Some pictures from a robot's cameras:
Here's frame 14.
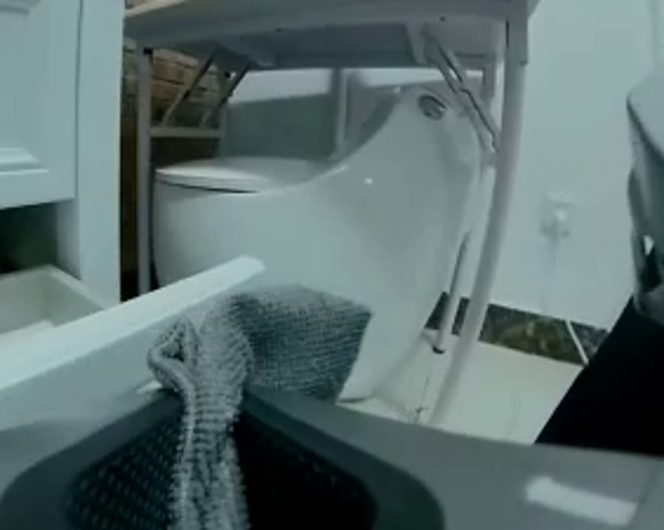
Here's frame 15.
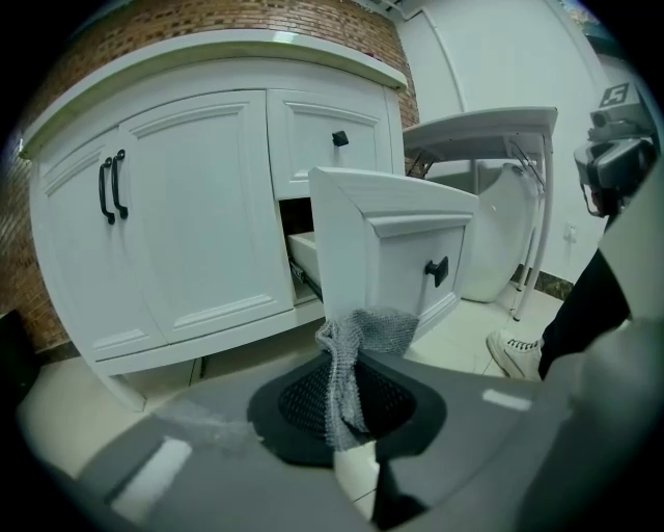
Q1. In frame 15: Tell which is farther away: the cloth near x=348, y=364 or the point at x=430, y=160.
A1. the point at x=430, y=160

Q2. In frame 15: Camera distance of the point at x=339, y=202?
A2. about 10.8 cm

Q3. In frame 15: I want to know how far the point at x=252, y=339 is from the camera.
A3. about 30.2 cm

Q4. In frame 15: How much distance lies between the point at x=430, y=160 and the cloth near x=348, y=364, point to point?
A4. about 117.0 cm

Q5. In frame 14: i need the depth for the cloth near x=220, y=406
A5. about 9.5 cm

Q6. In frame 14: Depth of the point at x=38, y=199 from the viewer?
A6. about 23.0 cm

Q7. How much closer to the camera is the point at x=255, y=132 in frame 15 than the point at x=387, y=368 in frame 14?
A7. 52.8 cm

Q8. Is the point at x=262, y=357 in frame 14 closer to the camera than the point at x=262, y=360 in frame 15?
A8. yes

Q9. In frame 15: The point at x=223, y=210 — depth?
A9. about 22.5 cm

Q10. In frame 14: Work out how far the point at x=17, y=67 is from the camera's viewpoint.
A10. about 17.6 cm

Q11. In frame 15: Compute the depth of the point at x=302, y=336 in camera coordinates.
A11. about 51.8 cm

